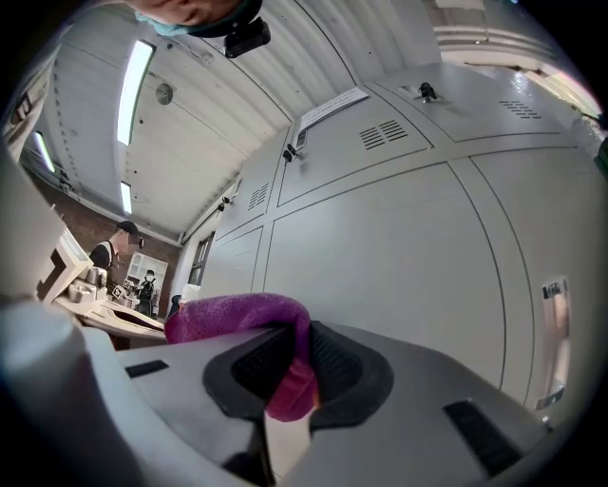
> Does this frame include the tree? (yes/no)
no
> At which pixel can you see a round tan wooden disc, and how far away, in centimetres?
not in view
